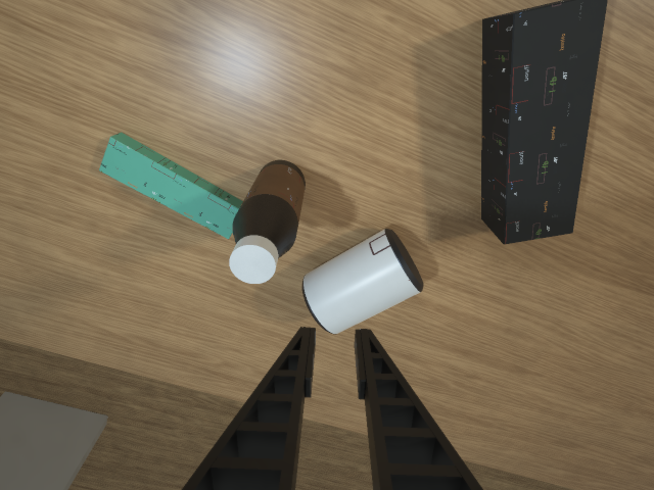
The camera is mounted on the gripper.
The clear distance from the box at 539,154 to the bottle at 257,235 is 18 centimetres.
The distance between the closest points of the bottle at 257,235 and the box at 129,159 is 2 centimetres.
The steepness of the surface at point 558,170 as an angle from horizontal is 0°.
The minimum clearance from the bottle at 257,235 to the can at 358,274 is 7 centimetres.
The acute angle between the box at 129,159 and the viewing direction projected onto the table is 58°.
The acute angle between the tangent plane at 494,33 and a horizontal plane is 90°.
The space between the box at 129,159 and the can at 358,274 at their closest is 9 centimetres.
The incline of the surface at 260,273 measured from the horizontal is 0°.
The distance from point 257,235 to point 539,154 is 24 centimetres.
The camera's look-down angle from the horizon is 61°.
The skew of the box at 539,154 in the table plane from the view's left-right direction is 78°.
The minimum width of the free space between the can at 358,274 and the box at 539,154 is 8 centimetres.
